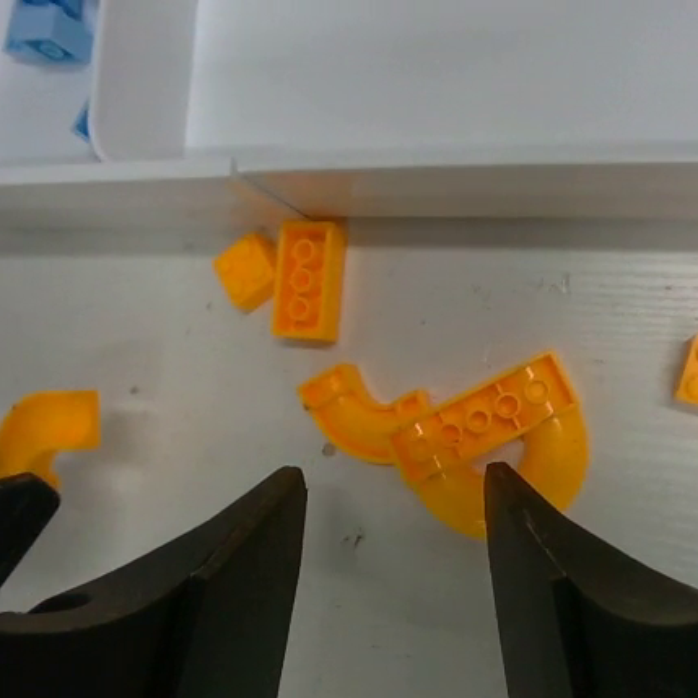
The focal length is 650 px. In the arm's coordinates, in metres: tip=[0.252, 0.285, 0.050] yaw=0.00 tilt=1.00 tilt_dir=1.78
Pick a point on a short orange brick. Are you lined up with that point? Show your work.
Short orange brick: at (306, 280)
Going straight down, the gripper lands at: (419, 475)
Offset right in the picture ~ -0.032 m
Offset up in the picture ~ 0.054 m
Picture right, in the arm's axes = (cos(yaw), sin(yaw)) = (cos(0.00), sin(0.00)) = (1.000, 0.000)
Picture up, in the arm's axes = (-sin(yaw), cos(yaw)) = (0.000, 1.000)
Move = offset right * picture right + offset up * picture up = -0.032 * (1.000, 0.000) + 0.054 * (0.000, 1.000) = (-0.032, 0.054) m
Goal = tip + move = (0.252, 0.285) + (-0.032, 0.054) = (0.220, 0.339) m
Length of the move = sqrt((-0.032)**2 + 0.054**2) = 0.063 m
Lined up (within 0.02 m)? 0.063 >= 0.02, so no
